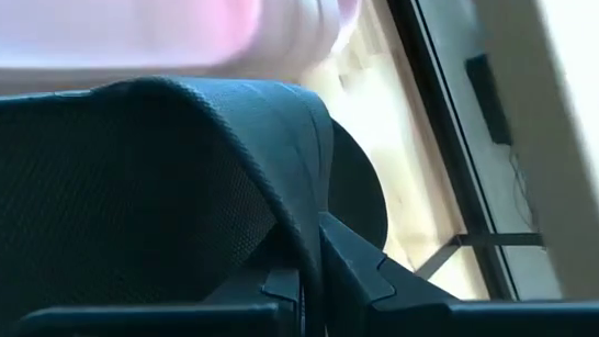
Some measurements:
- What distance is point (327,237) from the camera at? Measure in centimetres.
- 8.6cm.
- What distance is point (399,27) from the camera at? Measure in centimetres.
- 32.0cm.
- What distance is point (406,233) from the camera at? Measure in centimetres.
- 27.4cm.
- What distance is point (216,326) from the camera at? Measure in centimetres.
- 3.3cm.
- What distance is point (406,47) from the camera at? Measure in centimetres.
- 32.1cm.
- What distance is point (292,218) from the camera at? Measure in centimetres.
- 7.6cm.
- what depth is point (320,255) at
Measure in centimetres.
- Looks like 8.0cm.
